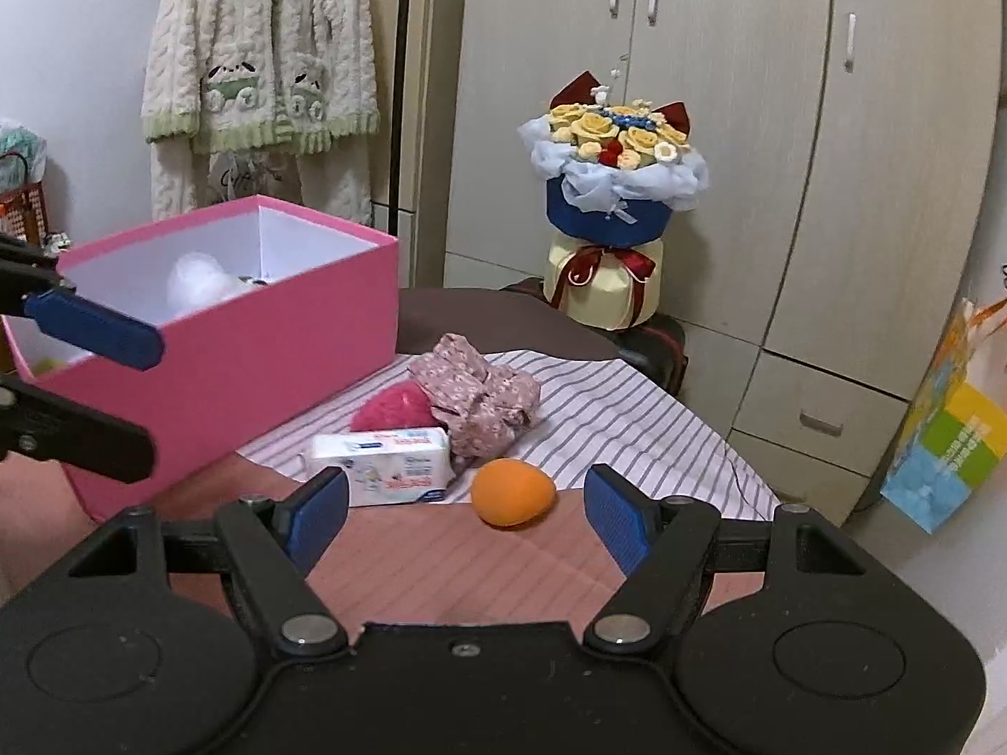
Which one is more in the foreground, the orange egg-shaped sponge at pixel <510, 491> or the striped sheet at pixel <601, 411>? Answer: the orange egg-shaped sponge
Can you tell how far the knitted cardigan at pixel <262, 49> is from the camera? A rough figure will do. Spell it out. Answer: ninety-two centimetres
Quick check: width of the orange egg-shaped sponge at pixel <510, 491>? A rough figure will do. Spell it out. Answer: five centimetres
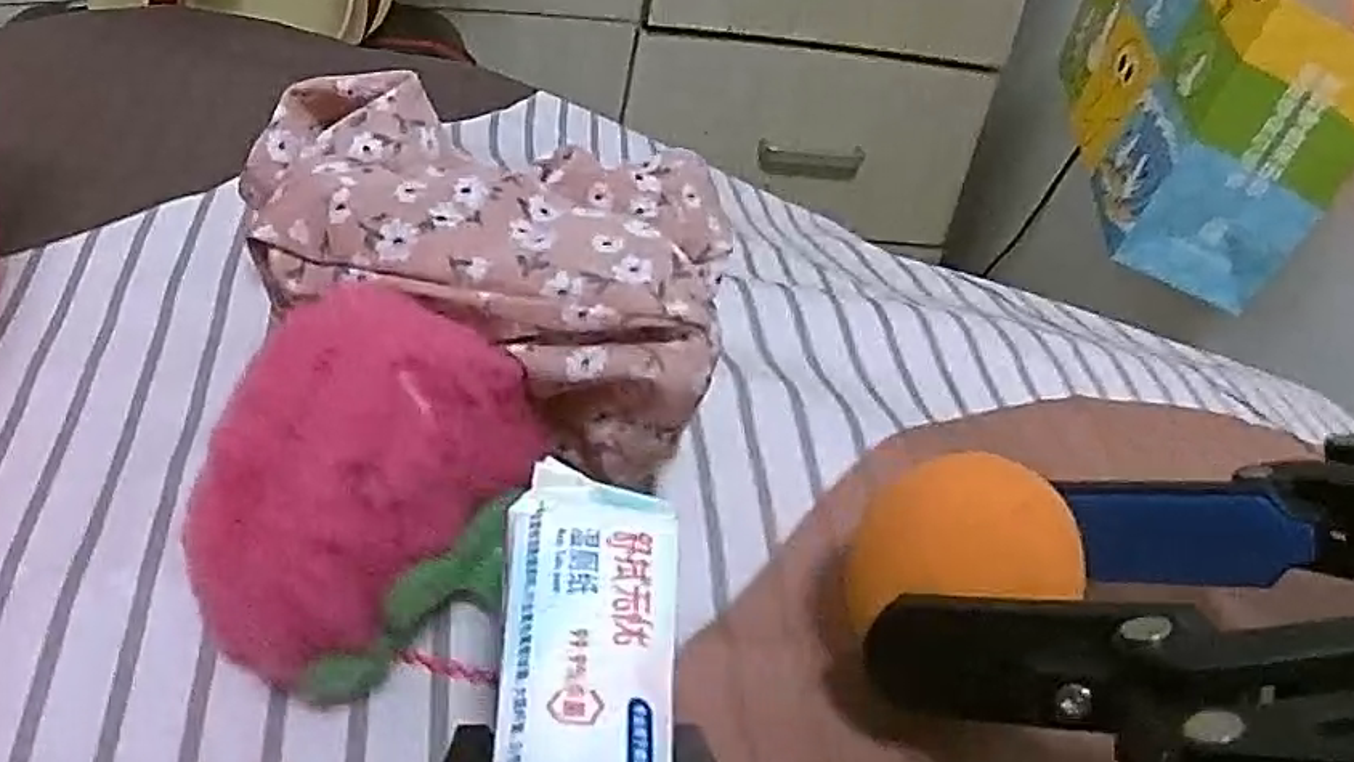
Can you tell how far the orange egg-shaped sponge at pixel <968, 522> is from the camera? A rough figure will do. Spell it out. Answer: eighteen centimetres
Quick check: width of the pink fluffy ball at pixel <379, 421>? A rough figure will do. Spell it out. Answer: four centimetres
